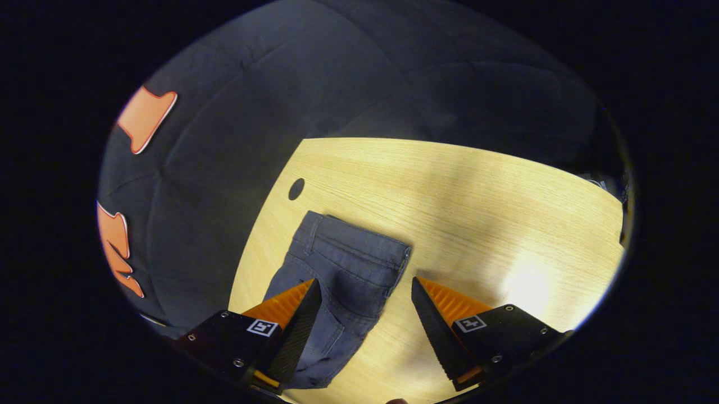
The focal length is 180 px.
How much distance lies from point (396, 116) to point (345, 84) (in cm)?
18.4

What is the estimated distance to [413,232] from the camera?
19.0 centimetres

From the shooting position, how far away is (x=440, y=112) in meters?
0.440

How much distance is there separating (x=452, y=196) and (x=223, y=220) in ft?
1.450

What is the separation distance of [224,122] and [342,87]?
0.291m

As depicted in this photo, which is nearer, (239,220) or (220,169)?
(220,169)

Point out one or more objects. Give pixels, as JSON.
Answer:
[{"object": "wooden table", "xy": [477, 212]}, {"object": "dark blue jeans", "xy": [348, 263]}]

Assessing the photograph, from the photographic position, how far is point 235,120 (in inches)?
10.03

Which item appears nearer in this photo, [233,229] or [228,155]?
[228,155]

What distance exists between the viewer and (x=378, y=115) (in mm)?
445

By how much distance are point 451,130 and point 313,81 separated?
0.441 m

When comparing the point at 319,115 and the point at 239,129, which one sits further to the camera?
the point at 319,115

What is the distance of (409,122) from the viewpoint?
476 mm

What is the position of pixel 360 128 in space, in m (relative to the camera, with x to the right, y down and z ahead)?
(0.000, -0.253, 0.472)

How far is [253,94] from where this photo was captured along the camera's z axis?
251 millimetres

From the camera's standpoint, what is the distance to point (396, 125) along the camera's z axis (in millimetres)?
483

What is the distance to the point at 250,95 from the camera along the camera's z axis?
24.8cm

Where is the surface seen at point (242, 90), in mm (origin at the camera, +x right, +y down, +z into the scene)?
(-237, -265, 226)
